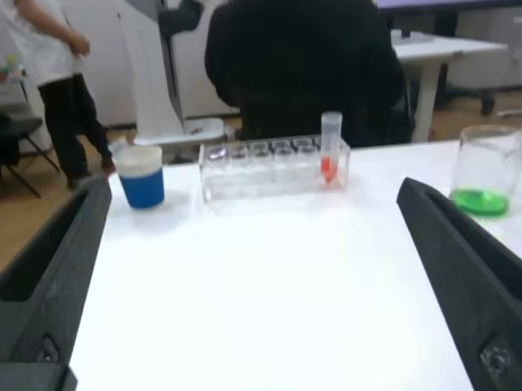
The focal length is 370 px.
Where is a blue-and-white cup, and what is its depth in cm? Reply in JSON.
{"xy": [139, 164], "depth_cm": 54.0}
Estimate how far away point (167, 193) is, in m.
0.64
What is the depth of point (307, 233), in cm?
50.6
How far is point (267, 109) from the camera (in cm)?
117.1
